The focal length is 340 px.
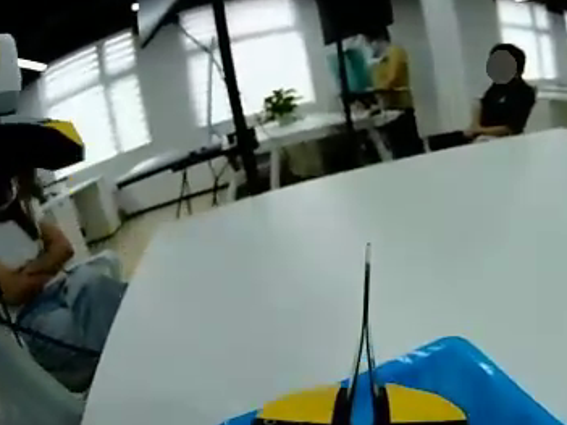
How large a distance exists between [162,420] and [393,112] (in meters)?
2.282

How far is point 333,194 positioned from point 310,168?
2.415 m

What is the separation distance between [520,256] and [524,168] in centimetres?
34.0

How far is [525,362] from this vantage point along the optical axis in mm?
158

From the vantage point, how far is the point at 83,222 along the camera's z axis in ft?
12.203

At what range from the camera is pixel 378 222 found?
42.8 centimetres

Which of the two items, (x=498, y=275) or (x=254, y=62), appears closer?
(x=498, y=275)

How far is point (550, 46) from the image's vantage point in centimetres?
391.8

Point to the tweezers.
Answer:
[365,327]

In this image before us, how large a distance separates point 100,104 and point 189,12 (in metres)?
1.598

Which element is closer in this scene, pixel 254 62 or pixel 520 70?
pixel 520 70

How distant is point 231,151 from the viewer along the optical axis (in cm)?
85.5

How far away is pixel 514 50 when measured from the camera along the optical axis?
57.55 inches

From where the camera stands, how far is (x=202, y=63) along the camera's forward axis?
3892 millimetres

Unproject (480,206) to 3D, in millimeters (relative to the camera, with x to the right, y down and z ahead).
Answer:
(260, -10, 398)

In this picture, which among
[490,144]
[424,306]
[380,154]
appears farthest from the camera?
[380,154]

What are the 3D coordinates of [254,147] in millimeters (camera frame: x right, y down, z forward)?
(-84, -178, 934)

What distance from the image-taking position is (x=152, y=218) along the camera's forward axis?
12.929 feet
